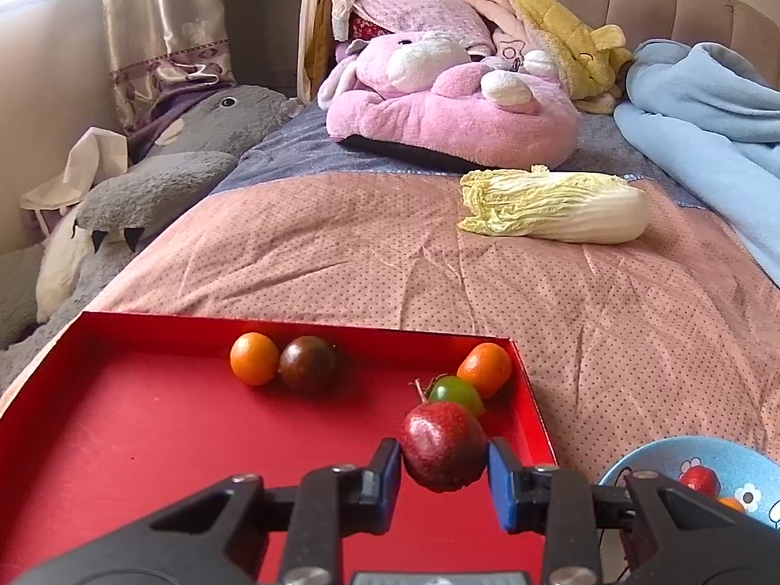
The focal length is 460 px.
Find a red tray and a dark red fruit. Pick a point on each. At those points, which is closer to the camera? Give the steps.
Red tray: at (133, 413), depth ~ 24.9 cm
Dark red fruit: at (442, 440), depth ~ 14.0 cm
Compare the depths: 14.0 < 24.9
Closer to the camera: dark red fruit
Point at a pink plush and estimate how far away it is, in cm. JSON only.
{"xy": [415, 90], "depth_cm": 56.7}
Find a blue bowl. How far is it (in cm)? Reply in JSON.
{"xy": [761, 484], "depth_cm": 25.2}
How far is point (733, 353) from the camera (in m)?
0.356
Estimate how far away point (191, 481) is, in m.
0.225
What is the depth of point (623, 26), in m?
1.439
